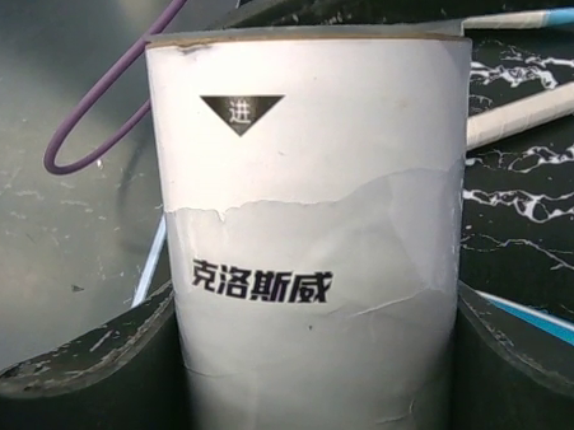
The tube located at [316, 195] has a depth from the camera of 7.7 cm.
The point at [209, 411] has a depth from the camera of 9.8 cm.
The point at [316, 405] has a depth from the camera of 8.7 cm.
The point at [489, 406] has a depth from the camera of 8.8 cm.
